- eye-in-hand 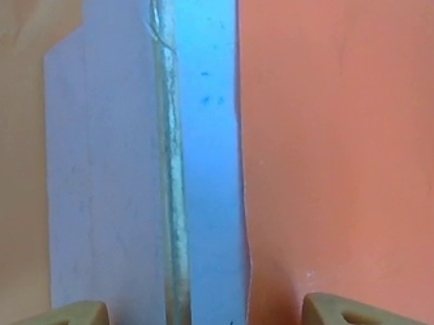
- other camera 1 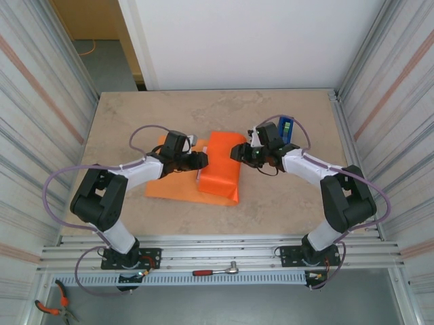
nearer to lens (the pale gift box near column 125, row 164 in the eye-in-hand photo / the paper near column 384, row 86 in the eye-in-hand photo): The pale gift box.
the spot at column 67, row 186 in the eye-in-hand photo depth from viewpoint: 121 millimeters.
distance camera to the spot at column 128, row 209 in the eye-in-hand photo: 90 millimeters.
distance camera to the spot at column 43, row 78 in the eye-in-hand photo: 137 millimeters.
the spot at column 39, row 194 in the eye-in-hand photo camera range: 135 millimeters.
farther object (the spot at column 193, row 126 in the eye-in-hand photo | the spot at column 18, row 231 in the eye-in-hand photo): The spot at column 18, row 231 in the eye-in-hand photo.
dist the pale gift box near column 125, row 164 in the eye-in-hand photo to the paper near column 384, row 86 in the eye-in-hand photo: 62 millimeters.
